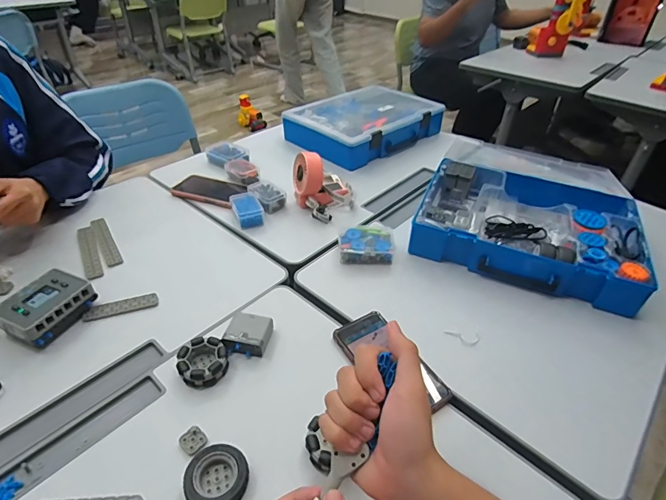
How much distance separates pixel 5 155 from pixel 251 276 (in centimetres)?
50.0

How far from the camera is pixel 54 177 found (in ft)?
2.398

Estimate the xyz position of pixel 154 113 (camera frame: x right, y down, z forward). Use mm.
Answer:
(-556, -423, 1274)

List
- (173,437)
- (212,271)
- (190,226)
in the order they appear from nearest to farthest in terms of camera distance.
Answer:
(173,437) < (212,271) < (190,226)

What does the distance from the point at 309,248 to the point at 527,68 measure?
1.658m

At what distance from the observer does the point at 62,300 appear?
1.822ft

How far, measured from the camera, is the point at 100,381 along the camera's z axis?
20.52 inches

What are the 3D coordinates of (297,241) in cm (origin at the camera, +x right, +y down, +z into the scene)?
(-6.3, -1.5, 73.2)

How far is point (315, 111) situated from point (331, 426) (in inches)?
34.68

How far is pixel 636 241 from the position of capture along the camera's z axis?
67.1 centimetres

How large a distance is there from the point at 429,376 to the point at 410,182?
1.840 feet

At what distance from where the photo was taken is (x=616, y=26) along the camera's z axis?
75.20 inches

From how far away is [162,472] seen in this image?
424 millimetres

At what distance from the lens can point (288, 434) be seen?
0.464 metres

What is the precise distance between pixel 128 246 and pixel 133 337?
0.688 ft

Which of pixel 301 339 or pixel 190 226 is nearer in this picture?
pixel 301 339

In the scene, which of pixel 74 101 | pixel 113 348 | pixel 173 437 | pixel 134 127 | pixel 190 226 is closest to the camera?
pixel 173 437

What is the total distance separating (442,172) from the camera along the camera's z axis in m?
0.813

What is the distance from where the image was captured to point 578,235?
686 millimetres

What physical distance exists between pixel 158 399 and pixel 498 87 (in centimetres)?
165.2

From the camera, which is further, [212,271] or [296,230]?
[296,230]

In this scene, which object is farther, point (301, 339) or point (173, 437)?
point (301, 339)

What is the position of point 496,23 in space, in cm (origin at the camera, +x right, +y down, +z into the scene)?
(82.7, -114.8, 207.5)
